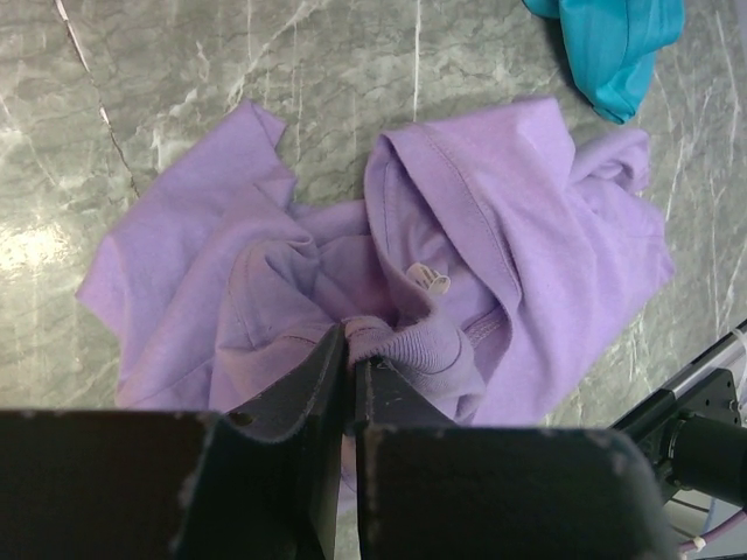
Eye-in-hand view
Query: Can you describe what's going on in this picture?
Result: Dark gripper jaws at the bottom of the view are pinching part of a crumpled purple garment. It lies on a grey, marble-patterned surface with pale veins. A piece of teal fabric sits near the top, and some black equipment shows at the lower right.
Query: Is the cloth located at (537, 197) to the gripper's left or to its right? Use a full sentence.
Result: Relative to my fingers, the cloth located at (537, 197) is on my right.
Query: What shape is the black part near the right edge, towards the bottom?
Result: It looks roughly cylindrical.
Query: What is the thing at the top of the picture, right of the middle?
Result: It is a bunched-up piece of teal fabric.
